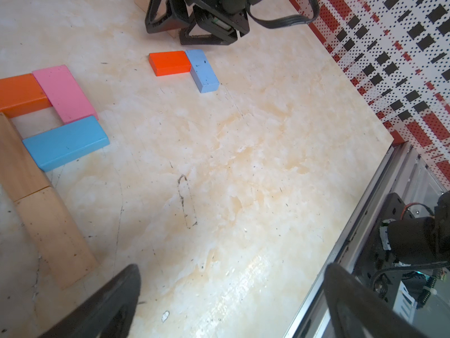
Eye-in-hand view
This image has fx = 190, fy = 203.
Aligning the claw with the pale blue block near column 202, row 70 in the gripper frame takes 42 mm to the left and 81 mm up.
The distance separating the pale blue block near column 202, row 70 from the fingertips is 255 mm.
